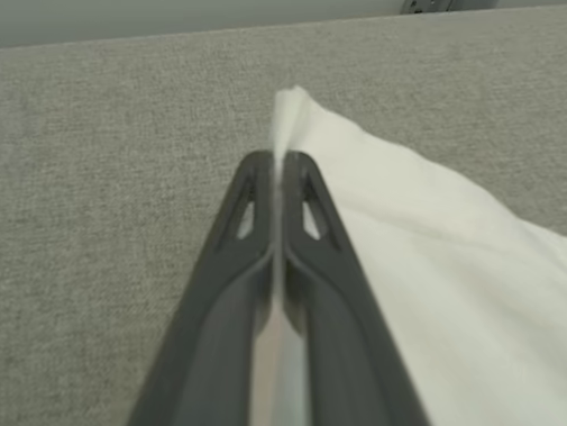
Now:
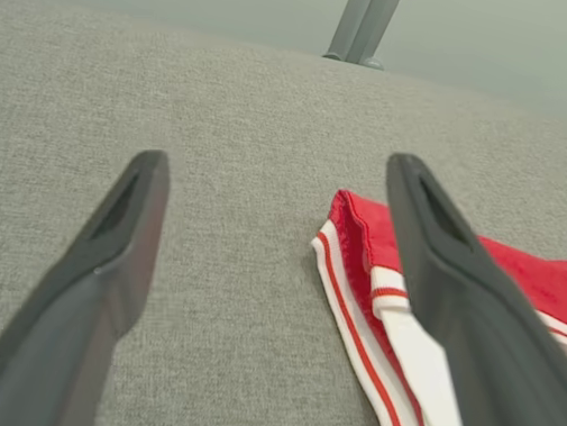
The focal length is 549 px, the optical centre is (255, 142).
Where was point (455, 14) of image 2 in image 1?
out of view
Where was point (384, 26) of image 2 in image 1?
out of view
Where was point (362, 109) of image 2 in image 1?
out of view
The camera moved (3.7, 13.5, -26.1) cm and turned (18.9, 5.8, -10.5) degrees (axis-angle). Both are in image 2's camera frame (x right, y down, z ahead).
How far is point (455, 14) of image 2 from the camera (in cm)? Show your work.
In image 1: out of view, so can't triangulate
Depth by eye ≈ 77.5 cm
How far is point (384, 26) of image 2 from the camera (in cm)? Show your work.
In image 1: out of view, so can't triangulate
Depth by eye ≈ 77.6 cm
